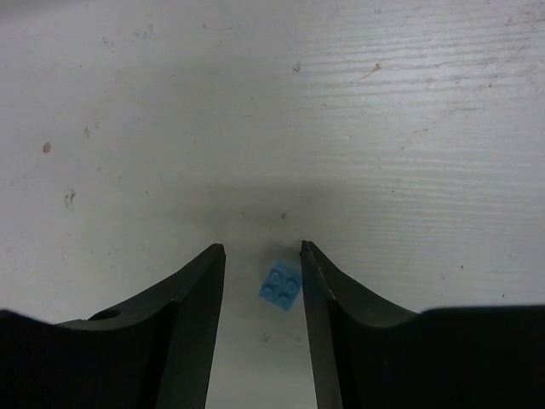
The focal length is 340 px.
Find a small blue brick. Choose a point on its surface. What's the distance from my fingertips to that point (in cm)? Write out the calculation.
Where the fingertips would meet: at (262, 250), depth ≈ 14.9 cm
Small blue brick: at (281, 289), depth ≈ 14.9 cm
Forward = object depth - fingertip depth = 14.9 - 14.9 = 0.0 cm
Right of the fingertips ≈ 0.8 cm
Down from the fingertips ≈ 1.7 cm
Total distance = sqrt(forward^2 + right^2 + down^2) = sqrt(0.0^2 + 0.8^2 + 1.7^2) = 1.9 cm
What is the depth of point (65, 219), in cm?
17.1
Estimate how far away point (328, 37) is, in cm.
13.7
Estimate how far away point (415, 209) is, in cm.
14.2
